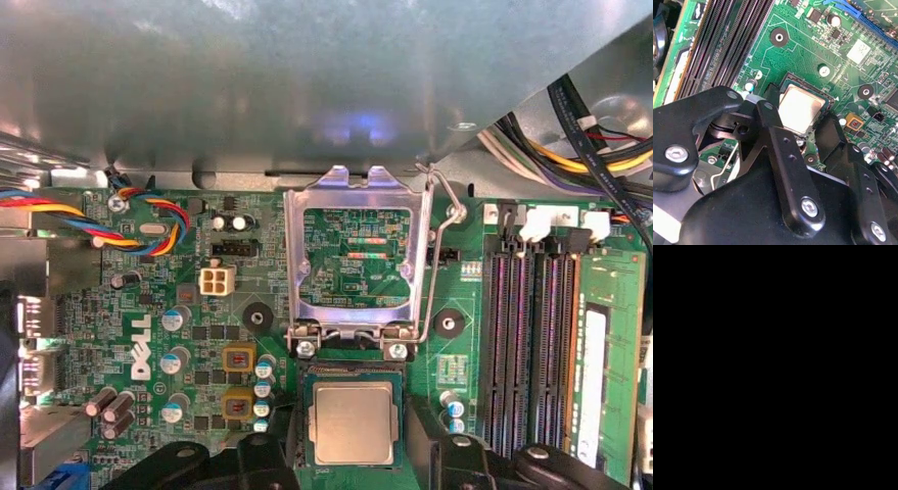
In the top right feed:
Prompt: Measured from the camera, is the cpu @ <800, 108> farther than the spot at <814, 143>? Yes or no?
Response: no

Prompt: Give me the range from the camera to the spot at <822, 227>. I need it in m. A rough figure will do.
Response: Somewhere near 0.06 meters.

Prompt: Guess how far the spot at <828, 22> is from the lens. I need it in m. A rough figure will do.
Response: Depth: 0.12 meters.

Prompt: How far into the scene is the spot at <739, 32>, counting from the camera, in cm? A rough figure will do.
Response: Approximately 13 centimeters.

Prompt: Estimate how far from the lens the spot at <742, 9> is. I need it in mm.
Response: It's 119 millimeters away.

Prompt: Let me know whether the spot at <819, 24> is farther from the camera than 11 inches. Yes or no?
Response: no

